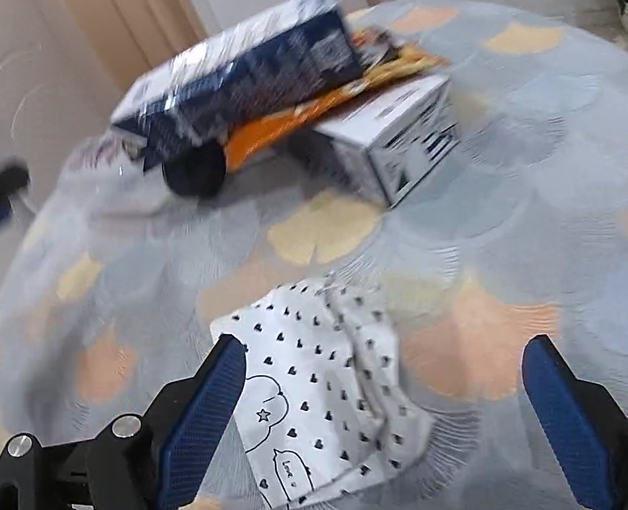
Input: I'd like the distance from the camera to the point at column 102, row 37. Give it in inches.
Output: It's about 92.6 in away.
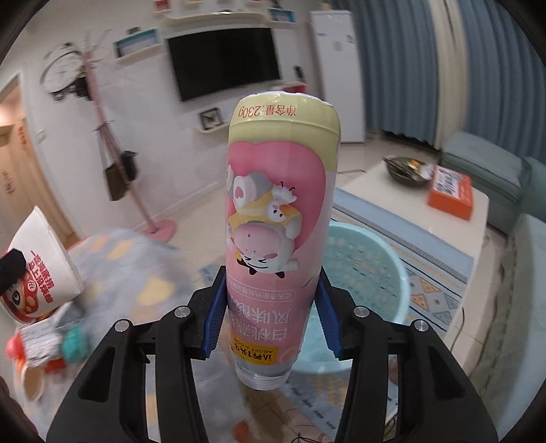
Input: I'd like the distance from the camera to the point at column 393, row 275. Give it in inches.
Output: It's about 11.0 in away.
